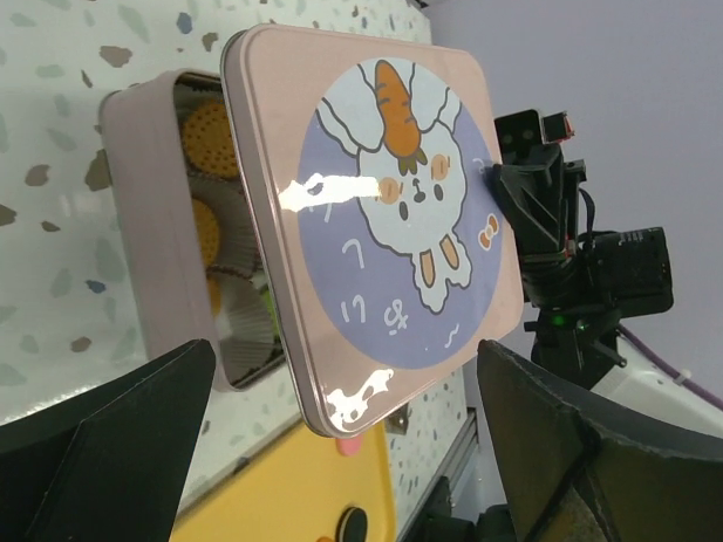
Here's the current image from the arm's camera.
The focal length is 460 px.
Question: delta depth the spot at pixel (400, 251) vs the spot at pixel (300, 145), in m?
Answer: 0.037 m

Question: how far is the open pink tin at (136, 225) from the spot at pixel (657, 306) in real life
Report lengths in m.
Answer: 0.395 m

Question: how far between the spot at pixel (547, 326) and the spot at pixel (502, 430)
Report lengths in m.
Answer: 0.315 m

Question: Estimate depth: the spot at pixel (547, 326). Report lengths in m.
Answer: 0.408 m

